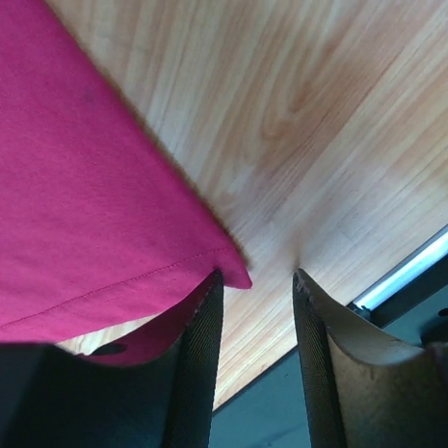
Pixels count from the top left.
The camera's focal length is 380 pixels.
What distance lies between the red cloth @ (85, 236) and the tips of the gripper? Measure in cm. Return JSON. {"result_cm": 6.6}
